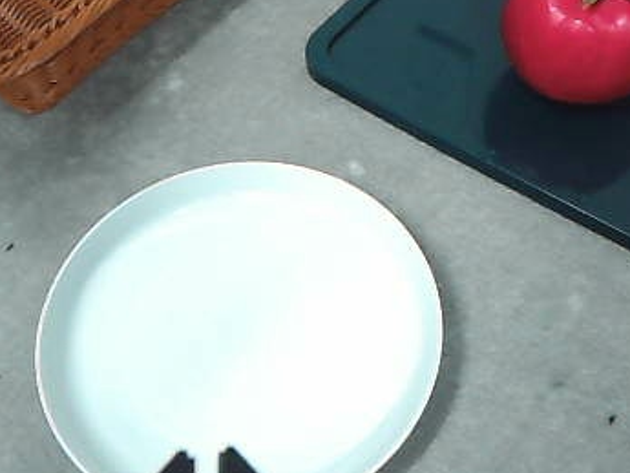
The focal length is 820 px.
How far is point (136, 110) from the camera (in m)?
0.479
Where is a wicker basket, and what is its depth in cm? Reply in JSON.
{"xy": [15, 17], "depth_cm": 52.7}
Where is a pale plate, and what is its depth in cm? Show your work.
Position in the image: (251, 307)
Opposite edges: (37, 370), (439, 313)
Apparent span = √((439 − 37)² + (370 − 313)²) = 406 px
Actual span ≈ 18.3 cm
Depth = focal length × actual span / apparent span = 820 × 18.3 / 406 = 37.0 cm
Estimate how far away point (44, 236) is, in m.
0.443
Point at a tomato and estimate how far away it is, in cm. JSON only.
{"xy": [596, 17], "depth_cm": 36.7}
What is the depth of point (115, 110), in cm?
48.2
